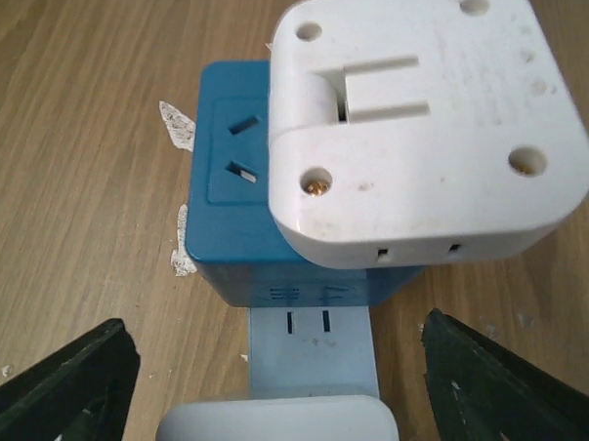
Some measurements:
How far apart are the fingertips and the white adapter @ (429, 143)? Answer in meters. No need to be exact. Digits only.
0.06
